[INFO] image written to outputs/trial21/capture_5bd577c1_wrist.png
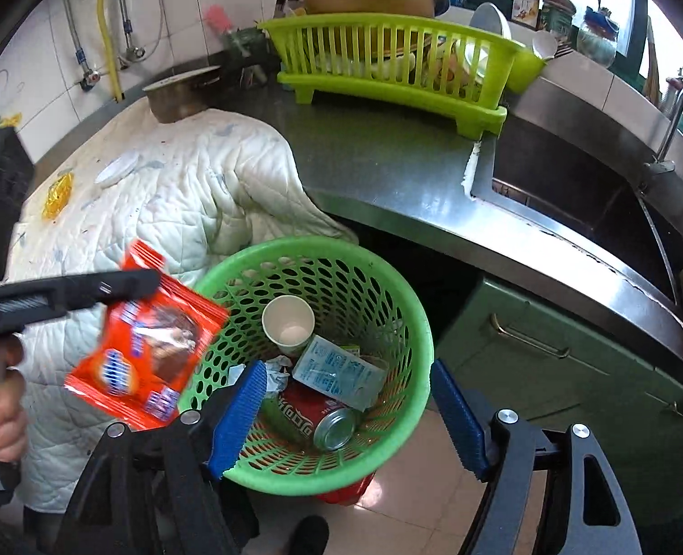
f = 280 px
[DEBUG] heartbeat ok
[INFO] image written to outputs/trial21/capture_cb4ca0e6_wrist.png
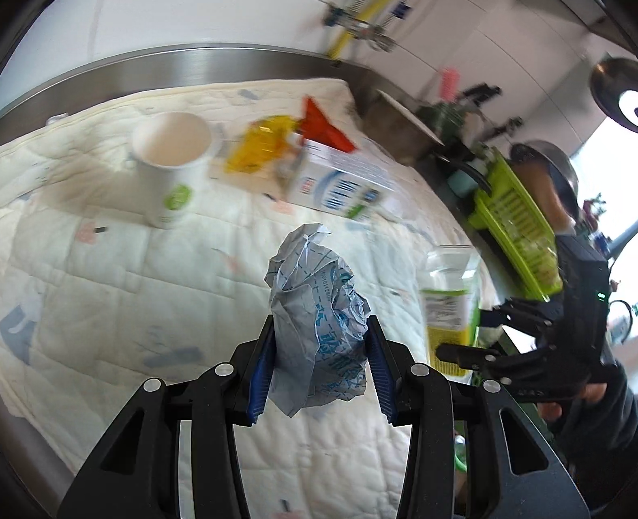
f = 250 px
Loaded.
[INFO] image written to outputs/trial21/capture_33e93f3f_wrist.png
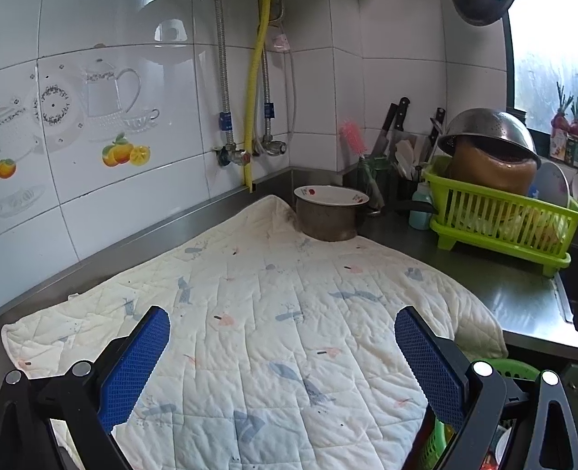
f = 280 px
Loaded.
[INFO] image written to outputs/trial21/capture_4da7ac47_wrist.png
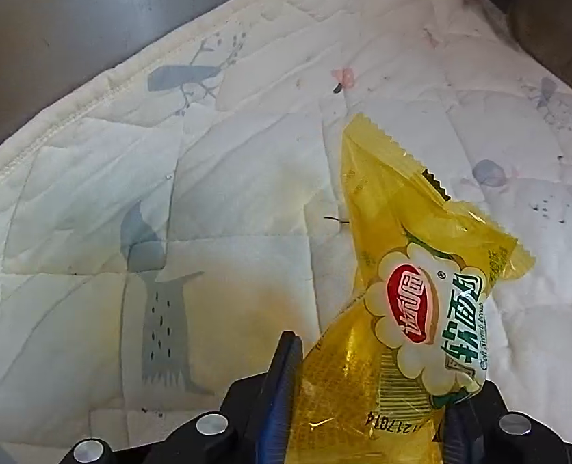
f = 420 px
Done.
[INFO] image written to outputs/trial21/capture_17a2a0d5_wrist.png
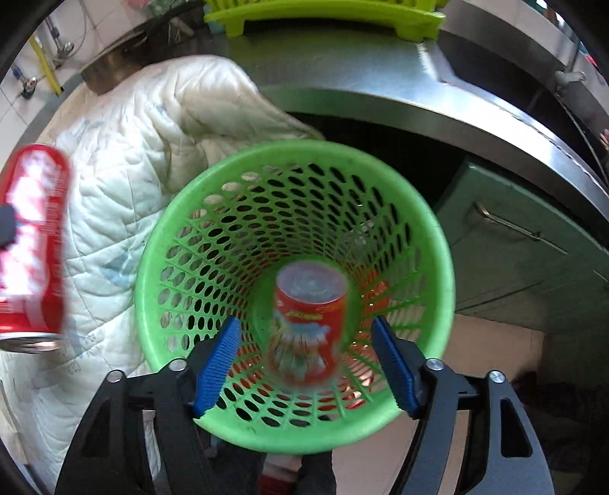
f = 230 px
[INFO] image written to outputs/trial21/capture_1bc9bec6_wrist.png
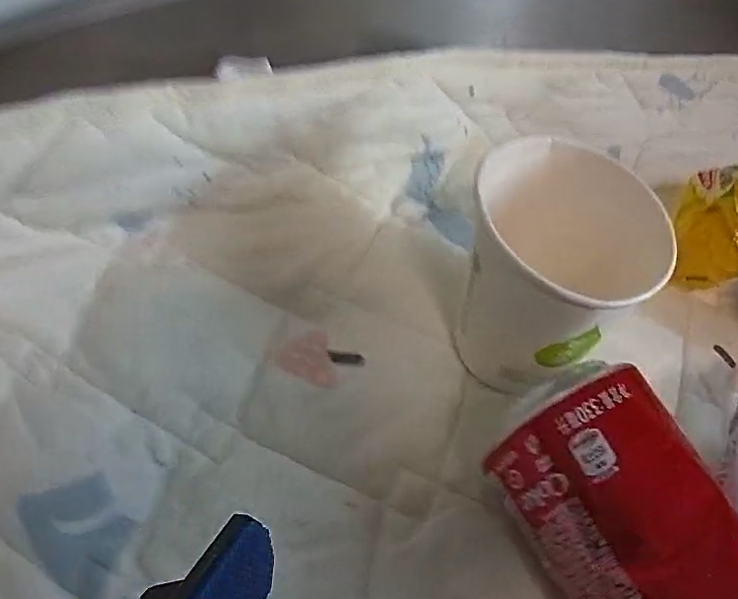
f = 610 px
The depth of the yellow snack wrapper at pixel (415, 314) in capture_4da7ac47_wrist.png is 3.6 inches.
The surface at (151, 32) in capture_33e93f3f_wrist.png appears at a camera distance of 15.1 inches.
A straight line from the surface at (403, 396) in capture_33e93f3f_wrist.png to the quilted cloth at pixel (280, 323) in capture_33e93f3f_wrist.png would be 8.7 inches long.
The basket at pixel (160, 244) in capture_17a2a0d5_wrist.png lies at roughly 7.7 inches from the camera.
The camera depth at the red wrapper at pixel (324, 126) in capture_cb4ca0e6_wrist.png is 10.2 inches.
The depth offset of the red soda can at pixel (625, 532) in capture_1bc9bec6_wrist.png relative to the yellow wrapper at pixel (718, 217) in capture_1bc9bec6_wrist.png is -3.9 inches.
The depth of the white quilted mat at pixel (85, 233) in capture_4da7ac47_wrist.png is 6.9 inches.
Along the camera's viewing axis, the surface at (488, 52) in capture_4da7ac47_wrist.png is 11.1 inches out.
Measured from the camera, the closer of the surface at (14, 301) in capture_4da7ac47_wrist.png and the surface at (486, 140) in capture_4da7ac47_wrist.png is the surface at (14, 301) in capture_4da7ac47_wrist.png.
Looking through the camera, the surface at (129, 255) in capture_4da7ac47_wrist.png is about 6.9 inches away.
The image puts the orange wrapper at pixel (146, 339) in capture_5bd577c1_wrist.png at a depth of 5.4 inches.
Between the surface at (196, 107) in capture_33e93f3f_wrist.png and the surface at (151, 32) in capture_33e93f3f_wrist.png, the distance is 7.8 inches.
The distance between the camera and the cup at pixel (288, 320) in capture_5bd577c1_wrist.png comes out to 14.6 inches.
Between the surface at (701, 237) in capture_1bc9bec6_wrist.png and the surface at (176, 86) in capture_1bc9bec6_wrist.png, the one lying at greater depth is the surface at (701, 237) in capture_1bc9bec6_wrist.png.
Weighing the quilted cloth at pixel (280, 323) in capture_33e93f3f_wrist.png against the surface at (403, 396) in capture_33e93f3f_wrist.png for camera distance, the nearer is the surface at (403, 396) in capture_33e93f3f_wrist.png.
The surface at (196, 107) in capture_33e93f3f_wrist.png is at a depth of 21.0 inches.
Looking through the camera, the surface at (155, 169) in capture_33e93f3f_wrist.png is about 19.5 inches away.
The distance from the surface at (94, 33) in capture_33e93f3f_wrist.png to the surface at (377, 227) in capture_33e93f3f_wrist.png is 31.0 inches.
